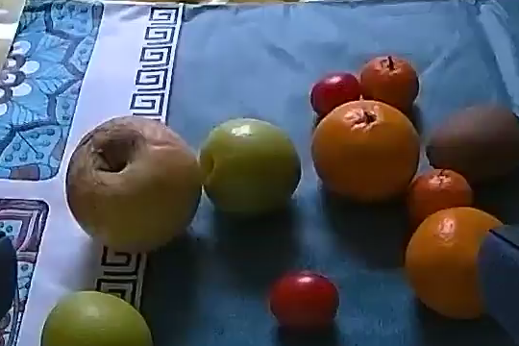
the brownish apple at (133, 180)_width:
7.2 cm
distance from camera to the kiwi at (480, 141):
39.8 cm
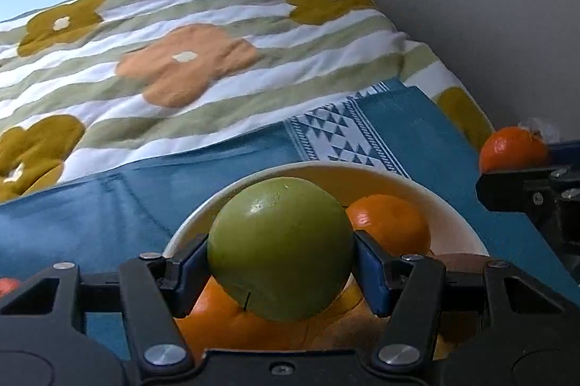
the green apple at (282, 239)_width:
4.9 cm
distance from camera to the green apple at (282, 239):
12.2 cm
